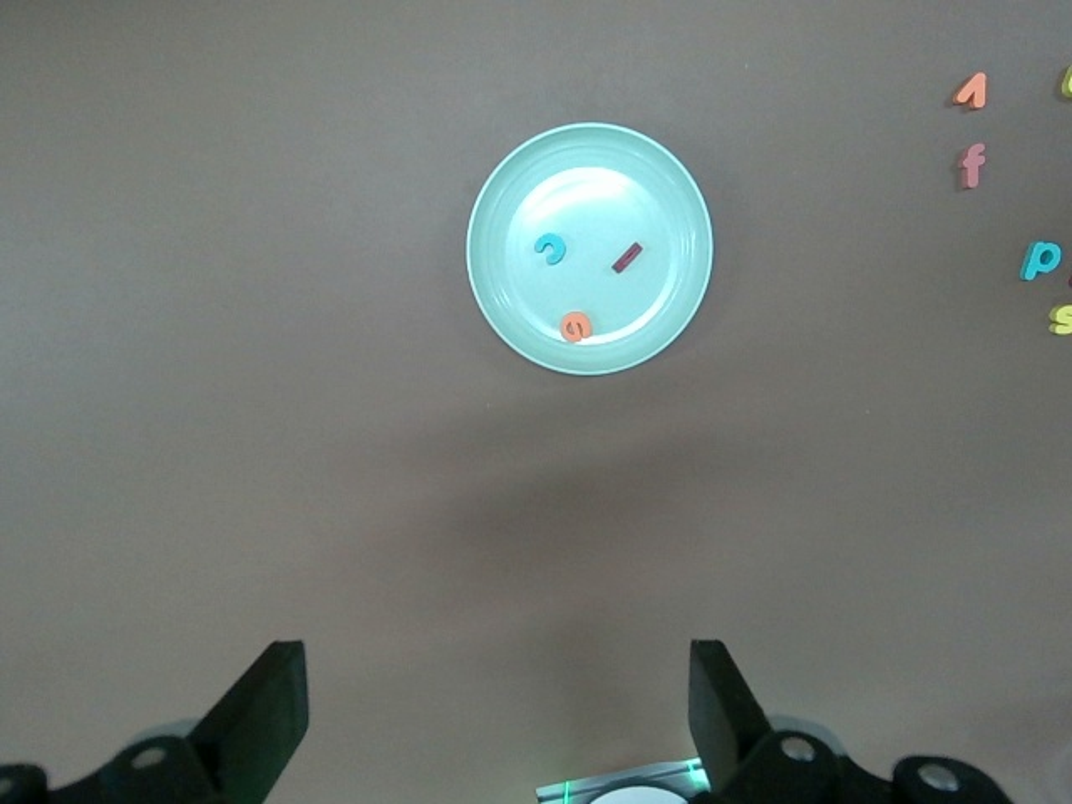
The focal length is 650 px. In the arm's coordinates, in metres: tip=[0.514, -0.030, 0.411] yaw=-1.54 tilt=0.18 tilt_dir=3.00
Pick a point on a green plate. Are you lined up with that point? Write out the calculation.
Green plate: at (655, 186)
Spot straight below the gripper: (542, 358)
Gap right in the image: about 0.094 m
Gap up in the image: about 0.136 m
Image right, in the arm's axes = (cos(yaw), sin(yaw)) = (cos(-1.54), sin(-1.54)) = (0.031, -1.000)
Image up, in the arm's axes = (-sin(yaw), cos(yaw)) = (1.000, 0.031)
Move = gap right * image right + gap up * image up = 0.094 * (0.031, -1.000) + 0.136 * (1.000, 0.031) = (0.139, -0.090) m
New position = tip + move = (0.514, -0.030) + (0.139, -0.090) = (0.653, -0.120) m
Distance to move = sqrt(0.139^2 + (-0.090)^2) = 0.166 m
Lined up (within 0.02 m)? 0.166 >= 0.02, so no
